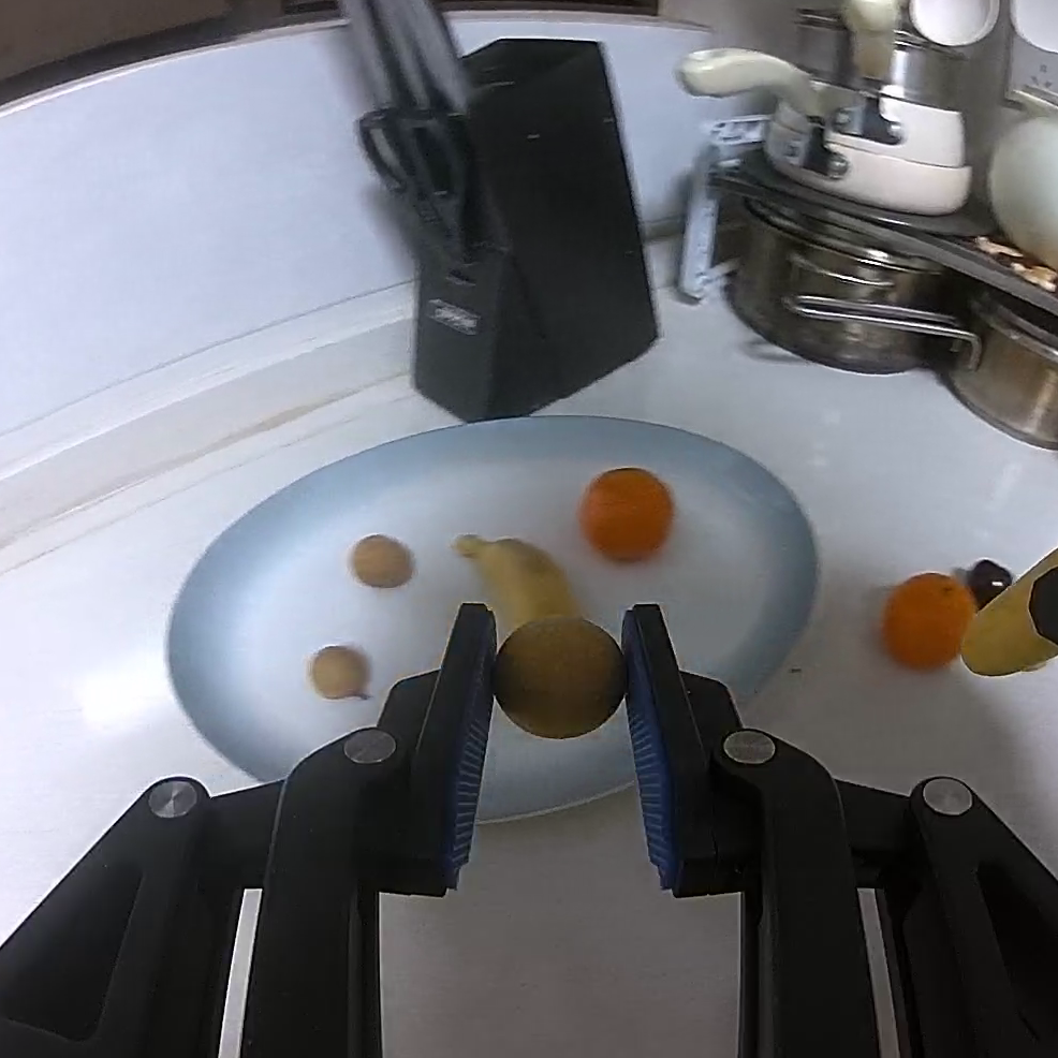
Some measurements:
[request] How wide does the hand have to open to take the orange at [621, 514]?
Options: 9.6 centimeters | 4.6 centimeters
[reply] 4.6 centimeters
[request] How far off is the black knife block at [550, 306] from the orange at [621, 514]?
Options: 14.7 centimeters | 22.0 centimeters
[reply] 14.7 centimeters
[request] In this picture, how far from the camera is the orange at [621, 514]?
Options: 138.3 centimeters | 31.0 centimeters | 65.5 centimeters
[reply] 31.0 centimeters
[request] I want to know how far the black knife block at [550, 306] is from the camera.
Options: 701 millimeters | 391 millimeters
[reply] 391 millimeters
